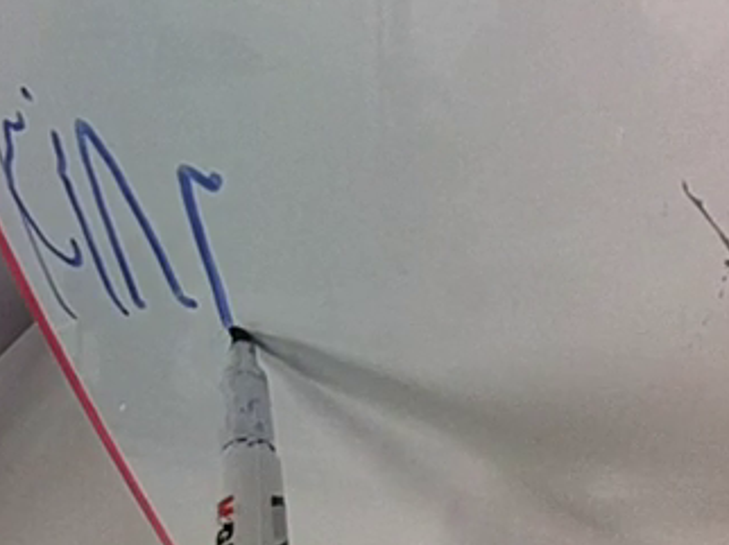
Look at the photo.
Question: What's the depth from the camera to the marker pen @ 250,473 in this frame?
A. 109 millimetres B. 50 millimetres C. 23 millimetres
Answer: A. 109 millimetres

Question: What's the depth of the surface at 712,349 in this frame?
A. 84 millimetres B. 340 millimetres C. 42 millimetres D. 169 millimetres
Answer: A. 84 millimetres

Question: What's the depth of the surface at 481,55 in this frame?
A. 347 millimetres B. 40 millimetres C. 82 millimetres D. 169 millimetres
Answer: C. 82 millimetres

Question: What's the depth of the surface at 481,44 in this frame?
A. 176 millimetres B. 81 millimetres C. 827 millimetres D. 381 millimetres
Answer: B. 81 millimetres

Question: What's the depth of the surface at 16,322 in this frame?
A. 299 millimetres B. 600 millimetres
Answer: B. 600 millimetres

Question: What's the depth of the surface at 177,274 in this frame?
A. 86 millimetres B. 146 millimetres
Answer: B. 146 millimetres

